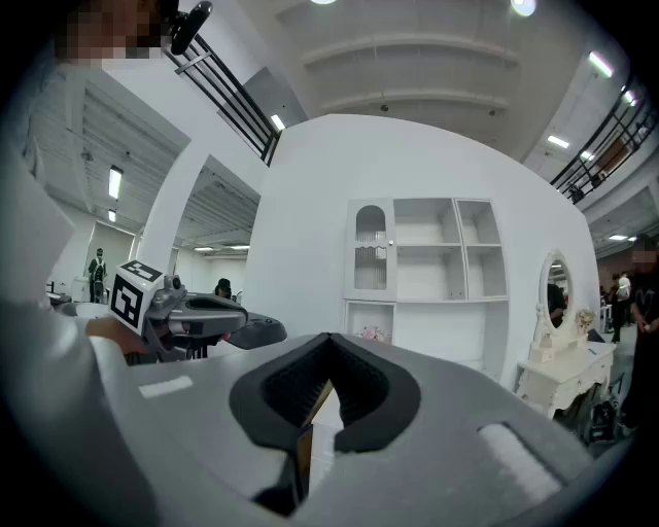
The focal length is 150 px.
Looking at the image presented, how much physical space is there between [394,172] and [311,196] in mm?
780

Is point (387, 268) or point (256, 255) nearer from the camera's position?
point (387, 268)

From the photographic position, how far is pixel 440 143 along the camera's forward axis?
1113mm

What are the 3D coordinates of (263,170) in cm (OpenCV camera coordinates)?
(-83.0, -110.4, 168.1)

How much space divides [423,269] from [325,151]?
1.51 metres

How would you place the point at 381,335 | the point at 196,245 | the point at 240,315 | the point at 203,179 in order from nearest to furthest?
1. the point at 240,315
2. the point at 381,335
3. the point at 203,179
4. the point at 196,245

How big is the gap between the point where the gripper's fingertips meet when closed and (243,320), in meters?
0.14

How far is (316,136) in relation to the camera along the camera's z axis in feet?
5.33

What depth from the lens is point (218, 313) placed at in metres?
0.17

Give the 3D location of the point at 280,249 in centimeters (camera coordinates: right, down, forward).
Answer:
(-45.3, -9.2, 137.8)

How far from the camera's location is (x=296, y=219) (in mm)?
1394

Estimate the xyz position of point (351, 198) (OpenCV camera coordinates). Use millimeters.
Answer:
(180, -520, 1254)

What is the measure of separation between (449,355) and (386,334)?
499 mm

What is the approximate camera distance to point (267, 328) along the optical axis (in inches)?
32.42

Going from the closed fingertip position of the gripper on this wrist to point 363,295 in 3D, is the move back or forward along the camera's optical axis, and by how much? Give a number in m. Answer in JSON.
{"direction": "forward", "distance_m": 0.726}

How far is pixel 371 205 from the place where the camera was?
36.79 inches

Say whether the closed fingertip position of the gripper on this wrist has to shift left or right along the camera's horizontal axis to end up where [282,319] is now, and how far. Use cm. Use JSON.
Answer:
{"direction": "left", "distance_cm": 38.9}

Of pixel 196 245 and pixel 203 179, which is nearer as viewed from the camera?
pixel 203 179

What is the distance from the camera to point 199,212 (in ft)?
7.82

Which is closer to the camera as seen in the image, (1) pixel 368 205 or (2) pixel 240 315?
(2) pixel 240 315

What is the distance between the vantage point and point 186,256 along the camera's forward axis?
453.2cm

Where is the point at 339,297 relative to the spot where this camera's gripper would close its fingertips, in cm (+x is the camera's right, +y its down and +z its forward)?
(7.2, 22.5, 99.7)

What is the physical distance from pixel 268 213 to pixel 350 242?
1071 millimetres

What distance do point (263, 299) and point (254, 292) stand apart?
0.410ft

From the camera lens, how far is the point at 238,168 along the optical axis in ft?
4.40

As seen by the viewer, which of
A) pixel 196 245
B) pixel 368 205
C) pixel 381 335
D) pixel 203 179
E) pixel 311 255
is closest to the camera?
pixel 381 335

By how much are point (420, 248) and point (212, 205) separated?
2971 mm
